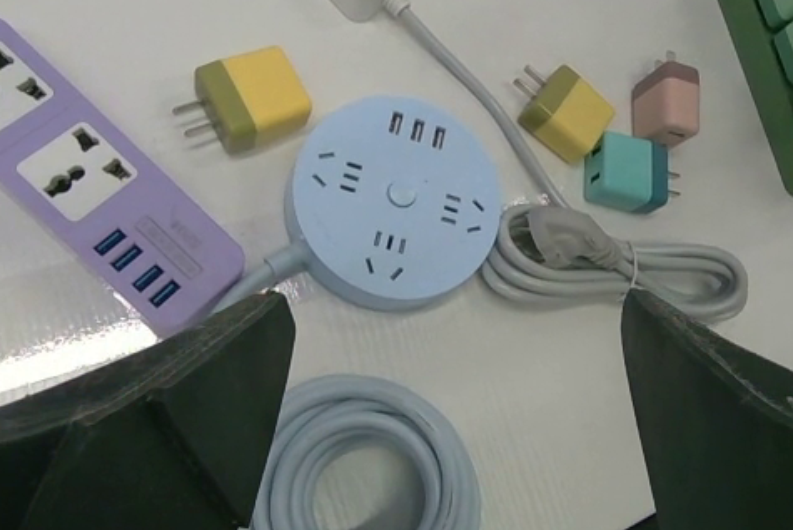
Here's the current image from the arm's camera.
Operator: Looking from the camera, where would a wedge on the round blue power strip at pixel column 393, row 198 stop it from drifting sideways into the teal plug at pixel column 626, row 169, left or right?
Robot: Right
Operator: Moving the teal plug at pixel column 626, row 169 away from the photo's centre by pulling: which side is the puller on, left or right?
Robot: Right
